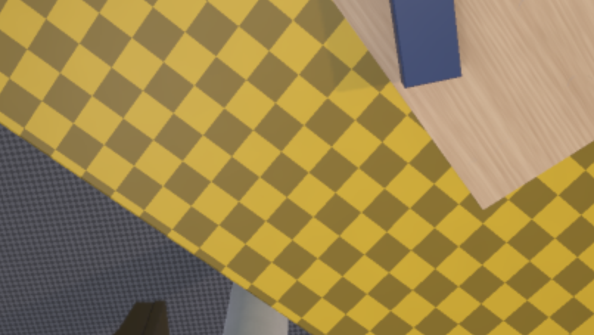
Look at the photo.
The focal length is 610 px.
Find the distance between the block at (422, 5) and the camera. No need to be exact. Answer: Approximately 28 cm.
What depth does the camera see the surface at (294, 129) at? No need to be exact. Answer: Approximately 31 cm.
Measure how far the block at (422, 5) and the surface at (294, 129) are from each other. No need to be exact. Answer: Approximately 9 cm.
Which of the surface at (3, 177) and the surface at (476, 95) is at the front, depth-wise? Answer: The surface at (476, 95).
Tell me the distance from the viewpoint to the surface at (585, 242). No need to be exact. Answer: Approximately 34 cm.
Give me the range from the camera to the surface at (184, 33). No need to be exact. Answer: Approximately 30 cm.
